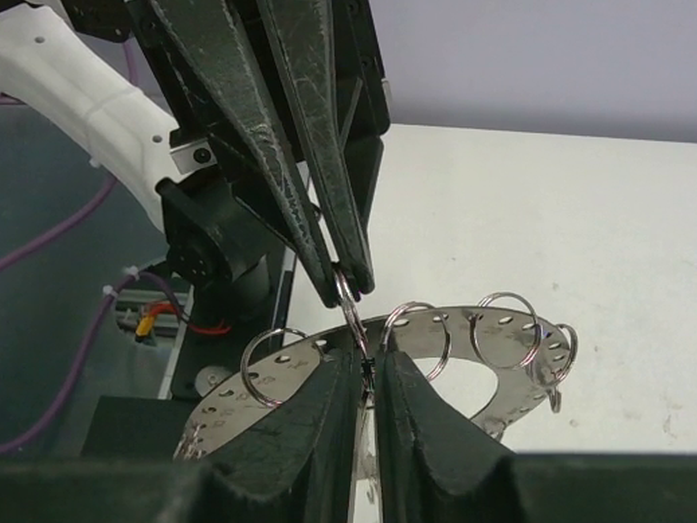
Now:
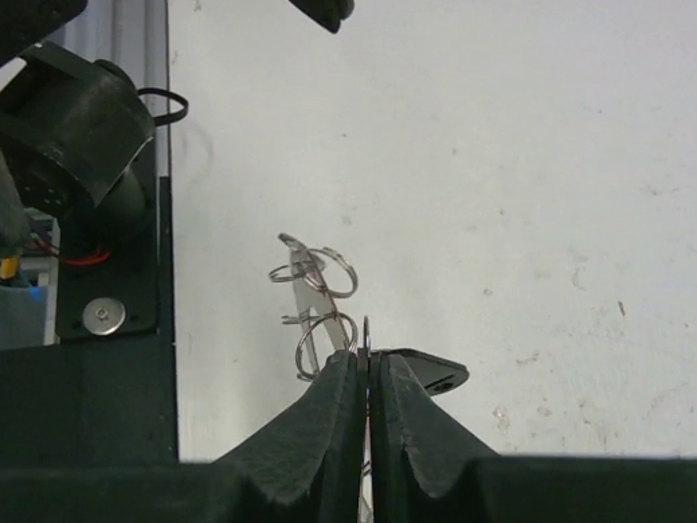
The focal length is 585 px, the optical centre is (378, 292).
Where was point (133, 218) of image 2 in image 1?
[256, 301]
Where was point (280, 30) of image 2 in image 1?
[408, 164]
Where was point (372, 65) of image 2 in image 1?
[486, 202]
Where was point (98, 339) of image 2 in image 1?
[204, 400]
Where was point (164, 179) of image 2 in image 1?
[288, 273]
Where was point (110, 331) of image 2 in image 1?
[216, 395]
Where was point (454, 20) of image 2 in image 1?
[566, 173]
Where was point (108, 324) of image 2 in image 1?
[215, 389]
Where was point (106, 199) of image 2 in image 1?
[240, 279]
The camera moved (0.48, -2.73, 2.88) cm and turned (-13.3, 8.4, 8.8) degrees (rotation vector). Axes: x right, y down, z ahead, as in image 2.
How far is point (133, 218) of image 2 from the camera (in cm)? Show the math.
In image 1: (256, 301)
Lens distortion: small
With the camera's turn undone = (256, 301) rotated by (13.3, -8.4, -8.8) degrees = (152, 188)
Disparity in y = 188 - 218 = -30 px
Pixels from centre = 188 - 292 = -104 px
Depth = (focal length * move down - pixels from centre * move ahead) / disparity = (585 * (-2.73) - (-104) * 2.88) / (-30) = (-1597.05 - (-299.52)) / (-30) = -1297.53 / (-30) = 43.3 cm
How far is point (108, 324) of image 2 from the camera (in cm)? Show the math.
In image 1: (215, 389)
Lens distortion: small
With the camera's turn undone = (215, 389) rotated by (13.3, -8.4, -8.8) degrees = (129, 285)
Disparity in y = 285 - 324 = -39 px
Pixels from centre = 285 - 292 = -7 px
Depth = (focal length * move down - pixels from centre * move ahead) / disparity = (585 * (-2.73) - (-7) * 2.88) / (-39) = (-1597.05 - (-20.16)) / (-39) = -1576.89 / (-39) = 40.4 cm
